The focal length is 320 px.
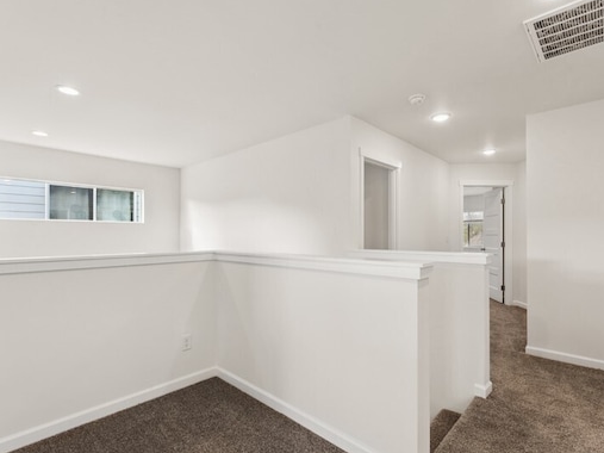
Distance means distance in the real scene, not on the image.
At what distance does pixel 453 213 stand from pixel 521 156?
4.39 feet

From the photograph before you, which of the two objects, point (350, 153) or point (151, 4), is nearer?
point (151, 4)

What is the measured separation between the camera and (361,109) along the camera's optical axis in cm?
312

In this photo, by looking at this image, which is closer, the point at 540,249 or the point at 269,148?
the point at 540,249

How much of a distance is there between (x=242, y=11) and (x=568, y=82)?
2.57 meters

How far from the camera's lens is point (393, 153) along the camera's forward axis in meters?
3.97

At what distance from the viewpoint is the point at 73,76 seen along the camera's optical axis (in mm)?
2580

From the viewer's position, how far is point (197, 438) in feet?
6.47

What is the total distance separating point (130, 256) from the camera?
239 centimetres

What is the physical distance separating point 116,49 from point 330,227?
229cm

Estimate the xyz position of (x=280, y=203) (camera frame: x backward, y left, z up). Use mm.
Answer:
(-4013, 260, 288)

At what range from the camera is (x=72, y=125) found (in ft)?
12.3

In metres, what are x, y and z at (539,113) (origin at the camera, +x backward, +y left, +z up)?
(-3.17, -2.40, 1.14)

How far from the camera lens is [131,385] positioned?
2.37 metres

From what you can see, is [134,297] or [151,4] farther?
[134,297]

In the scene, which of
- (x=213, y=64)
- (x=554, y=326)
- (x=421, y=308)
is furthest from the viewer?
(x=554, y=326)

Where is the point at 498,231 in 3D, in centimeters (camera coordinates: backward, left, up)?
(-561, -352, -10)

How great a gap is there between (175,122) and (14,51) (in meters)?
1.47

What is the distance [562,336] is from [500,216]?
9.97 ft

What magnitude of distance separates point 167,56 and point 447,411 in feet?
10.9

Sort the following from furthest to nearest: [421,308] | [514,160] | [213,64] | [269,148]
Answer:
[514,160], [269,148], [213,64], [421,308]

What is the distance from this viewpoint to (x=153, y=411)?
7.45 ft

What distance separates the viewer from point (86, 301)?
2210 millimetres
